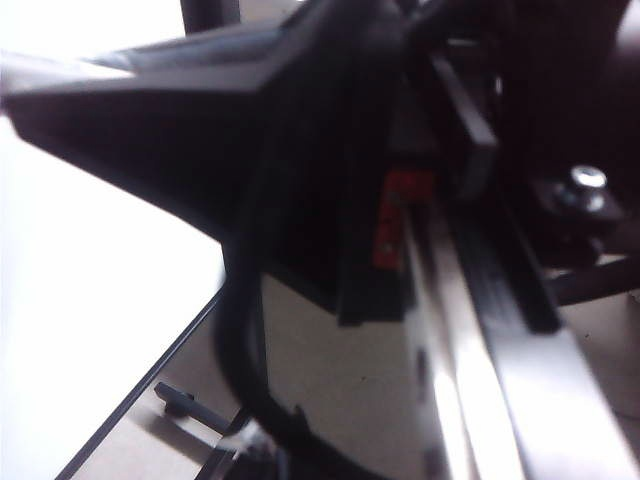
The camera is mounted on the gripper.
Q1. Under 3 centimetres from the camera, the spot at pixel column 573, row 219? Reply YES or NO.
A1. NO.

Q2. Work out how far the spot at pixel column 470, row 239 is from the camera's viewpoint. No need to be exact. Spell it out.
A2. Six centimetres.

Q3. Is the spot at pixel column 296, row 250 less than 20 centimetres away from where the picture was taken? Reply YES or NO.
A3. YES.

